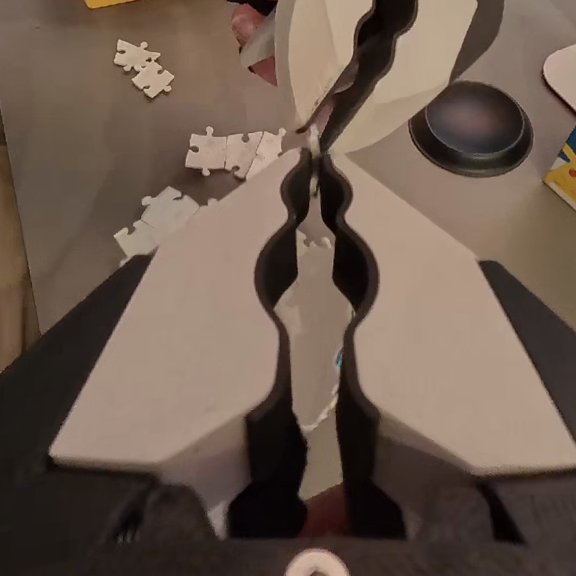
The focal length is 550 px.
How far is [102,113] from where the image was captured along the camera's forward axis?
16.29 inches

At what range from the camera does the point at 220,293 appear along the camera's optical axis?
0.292 ft

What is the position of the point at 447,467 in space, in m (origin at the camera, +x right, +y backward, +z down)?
(0.019, -0.067, 0.020)

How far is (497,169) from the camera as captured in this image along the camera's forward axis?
37.4 centimetres

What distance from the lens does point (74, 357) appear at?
0.264 feet

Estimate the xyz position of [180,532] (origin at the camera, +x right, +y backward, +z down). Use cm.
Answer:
(-1.1, -6.1, 2.4)

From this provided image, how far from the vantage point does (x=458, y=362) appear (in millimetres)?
78

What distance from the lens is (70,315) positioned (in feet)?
0.28

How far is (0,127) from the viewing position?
132.0 centimetres

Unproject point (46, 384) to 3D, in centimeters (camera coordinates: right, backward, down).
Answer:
(-3.1, -7.7, 1.2)

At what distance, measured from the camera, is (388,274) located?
3.61 inches

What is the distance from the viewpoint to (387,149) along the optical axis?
1.281 ft
